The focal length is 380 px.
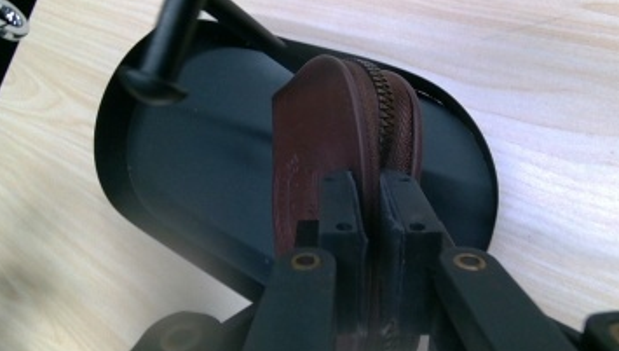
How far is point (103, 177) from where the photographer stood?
0.30m

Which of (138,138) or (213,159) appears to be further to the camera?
(138,138)

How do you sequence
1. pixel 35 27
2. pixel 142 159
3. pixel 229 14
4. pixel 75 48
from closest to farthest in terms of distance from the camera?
pixel 229 14, pixel 142 159, pixel 75 48, pixel 35 27

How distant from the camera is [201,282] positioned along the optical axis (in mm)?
272

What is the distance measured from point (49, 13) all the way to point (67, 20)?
0.112ft

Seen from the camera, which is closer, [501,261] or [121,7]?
[501,261]

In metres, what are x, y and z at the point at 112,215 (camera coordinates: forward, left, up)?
(0.323, 0.163, -0.033)

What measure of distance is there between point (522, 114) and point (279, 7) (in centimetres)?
18.3

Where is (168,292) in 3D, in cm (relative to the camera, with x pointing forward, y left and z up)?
(28.4, 10.3, -8.6)

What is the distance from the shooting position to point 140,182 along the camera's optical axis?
314mm

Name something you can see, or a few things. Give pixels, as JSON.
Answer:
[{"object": "pouch", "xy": [332, 133]}]

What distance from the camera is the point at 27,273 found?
0.36 meters

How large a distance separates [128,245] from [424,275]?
0.29m

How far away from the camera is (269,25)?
0.924 ft

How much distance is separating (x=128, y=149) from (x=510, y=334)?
32.8cm

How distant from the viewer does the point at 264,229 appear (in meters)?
0.26

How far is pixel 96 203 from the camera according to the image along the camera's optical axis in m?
0.33

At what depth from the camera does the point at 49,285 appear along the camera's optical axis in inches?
13.52
